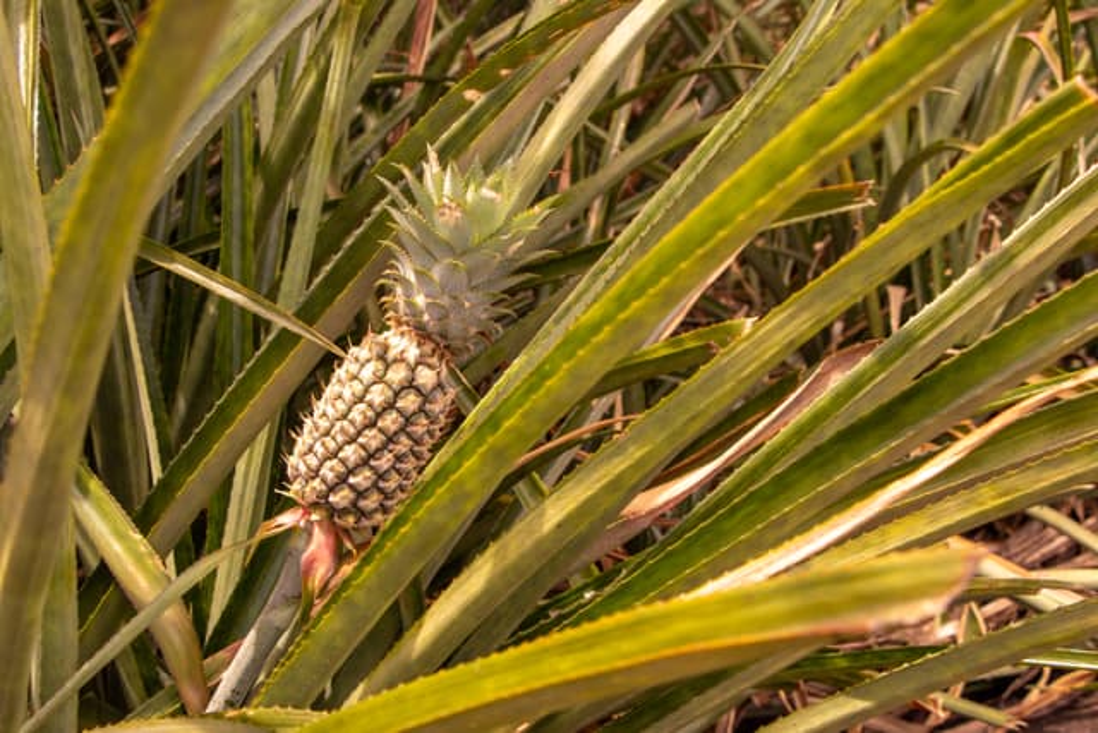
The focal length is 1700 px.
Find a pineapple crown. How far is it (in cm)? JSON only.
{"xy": [457, 253], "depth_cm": 112.8}
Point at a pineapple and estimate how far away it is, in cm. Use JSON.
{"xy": [414, 349], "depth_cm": 112.9}
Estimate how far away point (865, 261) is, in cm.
98.1
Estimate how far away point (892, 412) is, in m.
1.073
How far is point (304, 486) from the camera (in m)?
1.128
